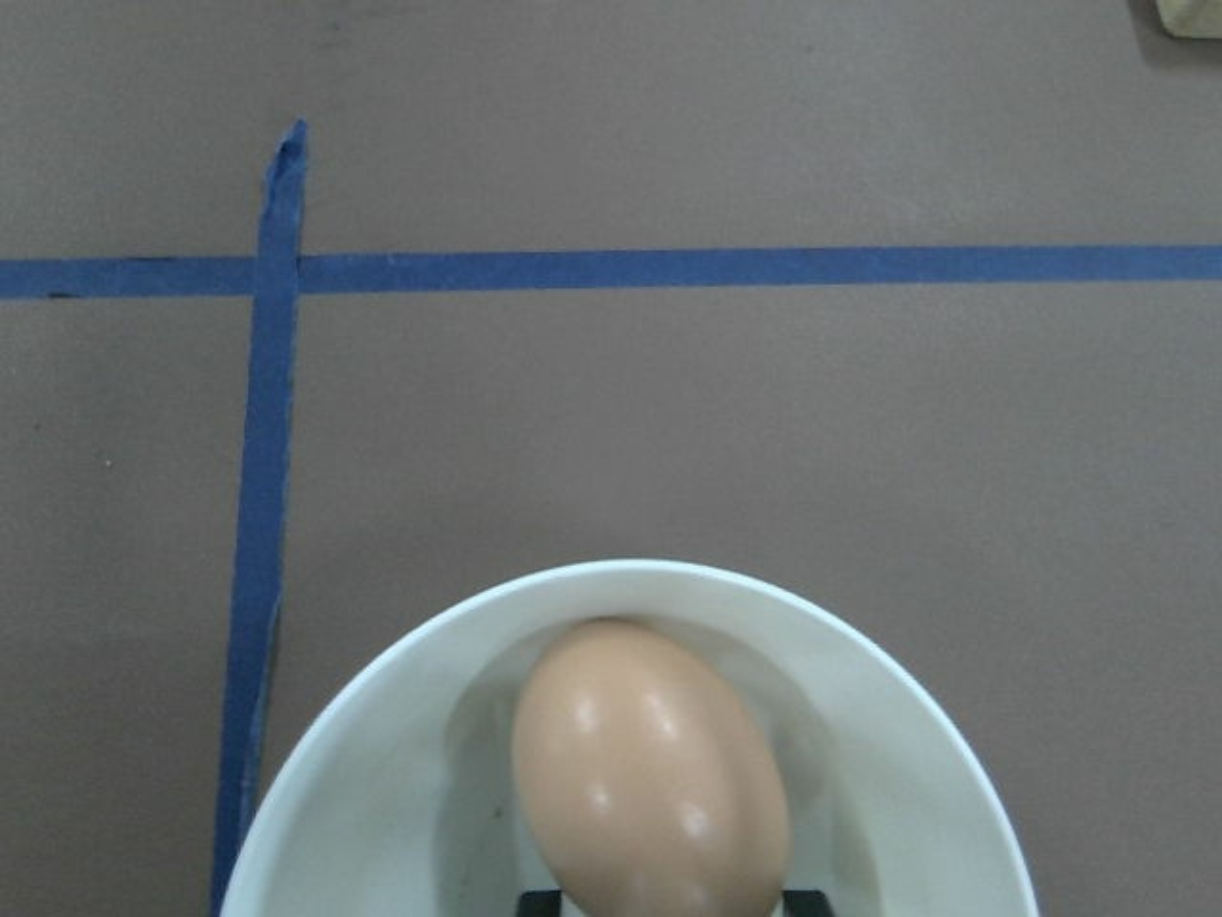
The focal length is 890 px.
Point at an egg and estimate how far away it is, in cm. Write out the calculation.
Pixel: (646, 778)
Edges: (514, 767), (778, 767)
Size in pixels = 778 - 514 = 264 px
Real size ~ 4.5 cm
Depth = focal length * real size / size in pixels = 890 * 4.5 / 264 = 15.2 cm
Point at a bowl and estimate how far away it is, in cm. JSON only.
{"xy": [388, 816], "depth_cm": 15.8}
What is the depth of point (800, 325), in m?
0.21
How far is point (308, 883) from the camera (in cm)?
14.4
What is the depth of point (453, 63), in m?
0.23
